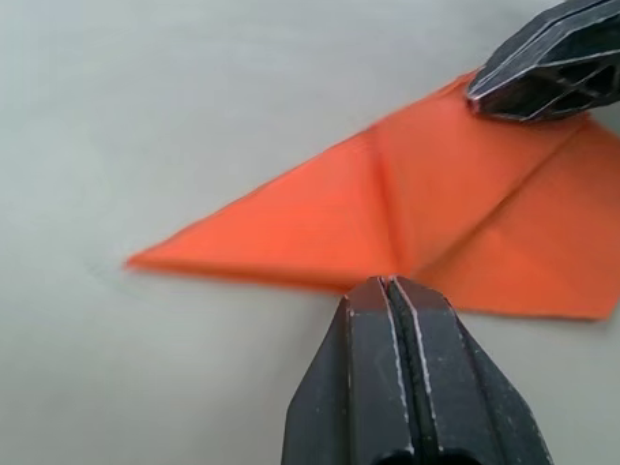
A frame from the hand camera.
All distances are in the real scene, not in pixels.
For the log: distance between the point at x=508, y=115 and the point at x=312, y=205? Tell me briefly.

Estimated: 3 inches.

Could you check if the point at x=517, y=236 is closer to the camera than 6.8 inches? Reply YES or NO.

YES

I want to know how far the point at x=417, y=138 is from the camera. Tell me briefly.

It's 6 inches away.

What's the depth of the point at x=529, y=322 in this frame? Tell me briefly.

About 5 inches from the camera.

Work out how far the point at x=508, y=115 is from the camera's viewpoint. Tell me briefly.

Depth: 6 inches.

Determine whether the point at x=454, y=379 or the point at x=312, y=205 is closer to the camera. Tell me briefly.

the point at x=454, y=379

